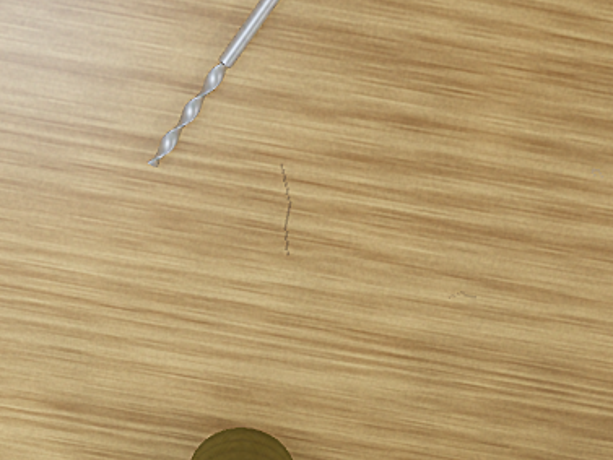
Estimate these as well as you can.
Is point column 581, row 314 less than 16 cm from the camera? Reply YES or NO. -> NO
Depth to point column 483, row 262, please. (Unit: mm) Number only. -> 208
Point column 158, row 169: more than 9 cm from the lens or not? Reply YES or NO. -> YES
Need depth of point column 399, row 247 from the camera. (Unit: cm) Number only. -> 20.6
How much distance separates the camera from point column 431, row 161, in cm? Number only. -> 20.1
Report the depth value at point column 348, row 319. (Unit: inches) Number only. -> 8.3
